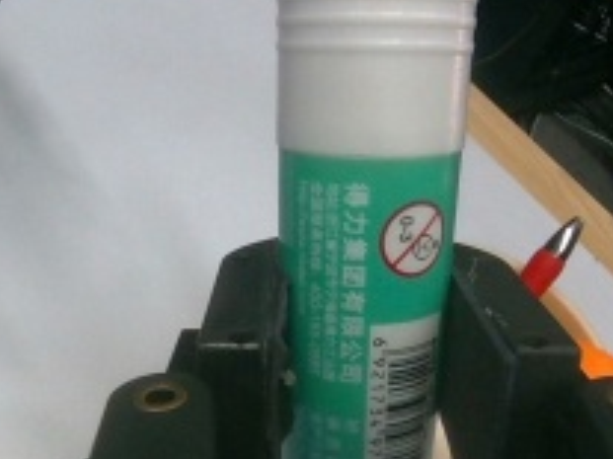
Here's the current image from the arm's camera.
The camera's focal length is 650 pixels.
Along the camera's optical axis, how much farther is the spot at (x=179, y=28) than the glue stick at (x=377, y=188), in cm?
36.5 cm.
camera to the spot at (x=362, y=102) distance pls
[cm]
8.0 cm.
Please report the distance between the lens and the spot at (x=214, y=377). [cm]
7.3 cm.
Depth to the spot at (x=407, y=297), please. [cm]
8.6 cm.
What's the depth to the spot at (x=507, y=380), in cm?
7.2 cm.
